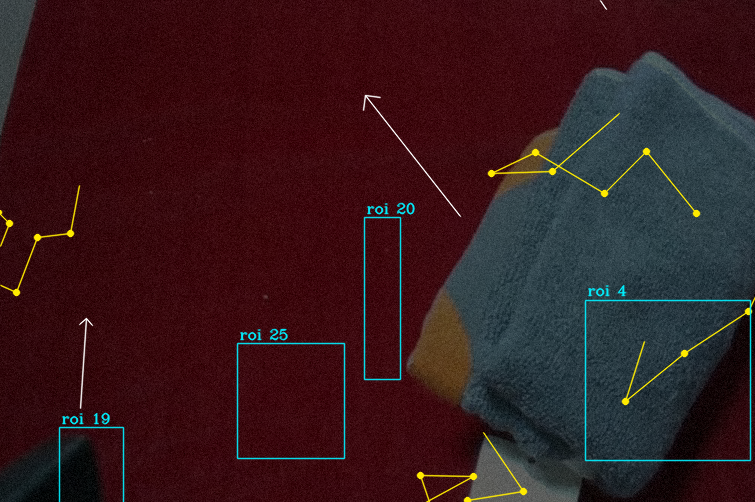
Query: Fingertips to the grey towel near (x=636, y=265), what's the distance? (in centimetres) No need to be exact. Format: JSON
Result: {"estimate_cm": 21}
